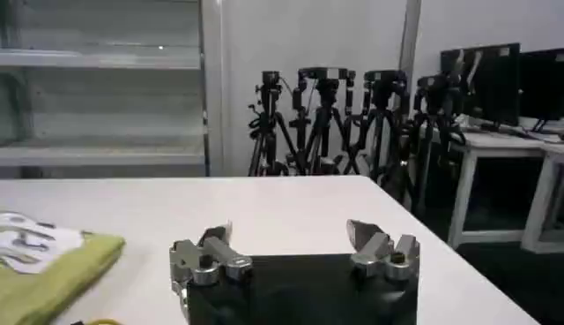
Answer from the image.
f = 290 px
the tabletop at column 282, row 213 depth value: 1.8ft.
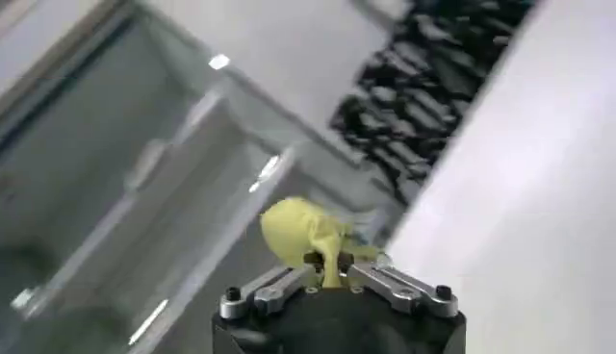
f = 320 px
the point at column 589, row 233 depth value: 0.8ft.
